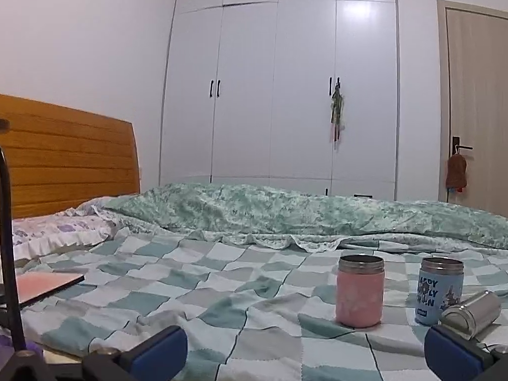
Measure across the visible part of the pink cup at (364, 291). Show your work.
Real size ≈ 7.9 cm
Edges: (336, 290), (383, 293)
Size in pixels = √((383 − 336)² + (293 − 290)²) = 47 px
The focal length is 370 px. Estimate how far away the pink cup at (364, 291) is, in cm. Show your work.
Depth = focal length × real size / size in pixels = 370 × 7.9 / 47 = 62.2 cm
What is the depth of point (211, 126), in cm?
254.2
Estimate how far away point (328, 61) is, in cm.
237.2
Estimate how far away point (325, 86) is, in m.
2.400
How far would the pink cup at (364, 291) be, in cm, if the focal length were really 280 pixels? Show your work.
Depth = focal length × real size / size in pixels = 280 × 7.9 / 47 = 47.1 cm
